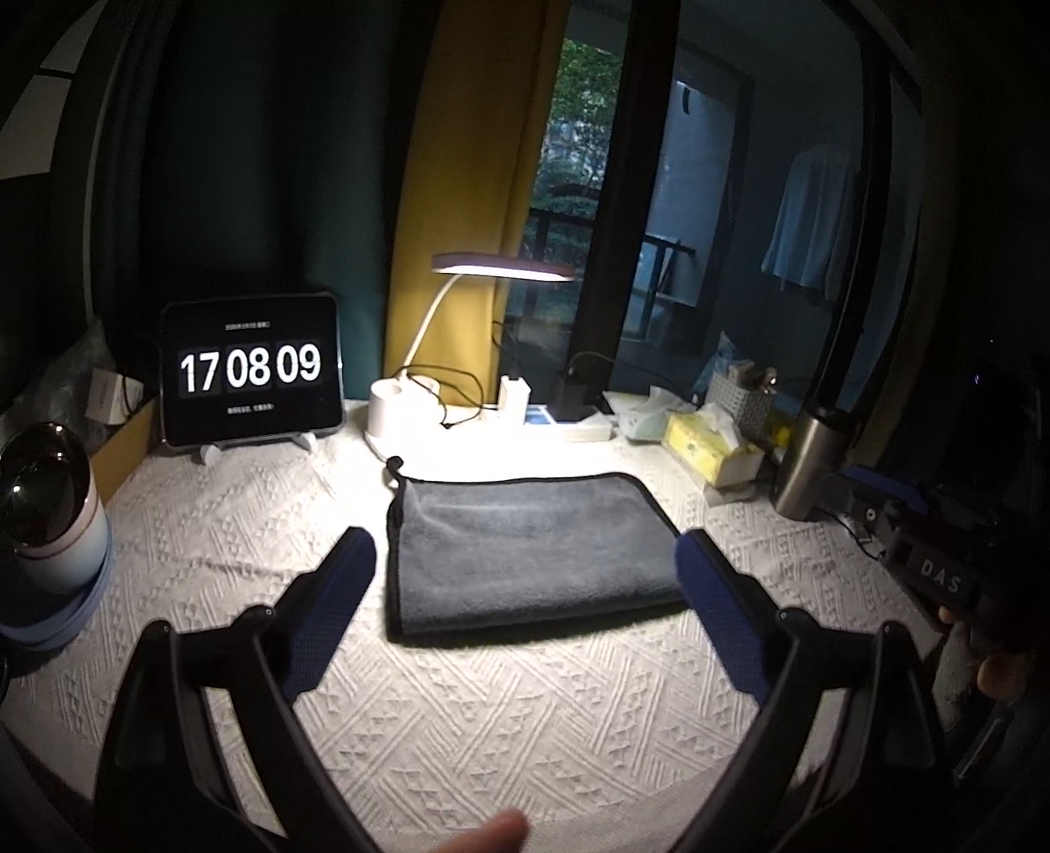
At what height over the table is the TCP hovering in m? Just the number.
0.19

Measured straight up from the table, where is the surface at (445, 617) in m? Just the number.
0.02

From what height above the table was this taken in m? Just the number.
0.28

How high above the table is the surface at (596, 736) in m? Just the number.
0.00

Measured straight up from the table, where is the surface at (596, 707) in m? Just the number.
0.00

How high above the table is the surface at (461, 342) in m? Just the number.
0.12

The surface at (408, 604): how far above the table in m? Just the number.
0.02

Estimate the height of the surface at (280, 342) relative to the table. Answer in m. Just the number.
0.12

